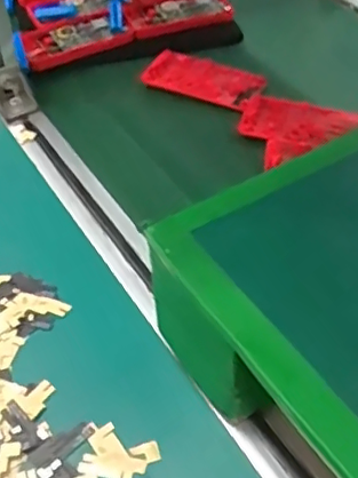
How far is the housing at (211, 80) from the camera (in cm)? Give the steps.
Edges: (150, 62), (261, 92)
Actual size ~ 11.9 cm
Size in pixels = sqrt((261 - 150)**2 + (92 - 62)**2) = 115 px
Focal length ~ 660 px
Depth = focal length * actual size / size in pixels = 660 * 11.9 / 115 = 68.3 cm
